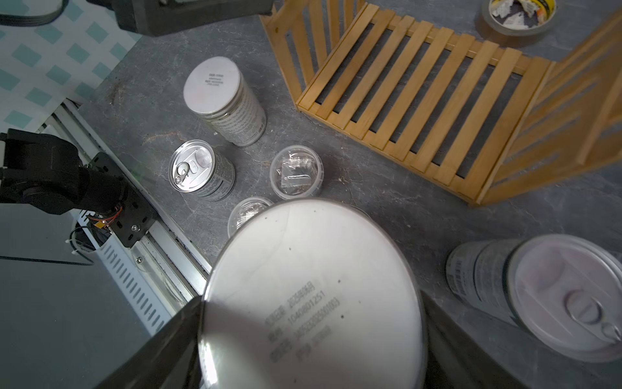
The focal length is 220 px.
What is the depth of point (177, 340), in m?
0.07
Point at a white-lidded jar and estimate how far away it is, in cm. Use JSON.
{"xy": [313, 286], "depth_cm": 8.8}
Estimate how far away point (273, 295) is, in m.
0.09
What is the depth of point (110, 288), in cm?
35.5
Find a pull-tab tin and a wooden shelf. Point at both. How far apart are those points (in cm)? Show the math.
Pull-tab tin: pixel (198, 171), depth: about 31.0 cm
Wooden shelf: pixel (420, 101), depth: about 32.8 cm
Gap in the image plane: about 34.1 cm
Depth gap = 32.8 - 31.0 = 1.8 cm
Straight-line distance = sqrt(gap in the image plane^2 + depth gap^2) = sqrt(34.1^2 + 1.8^2) = 34.1 cm
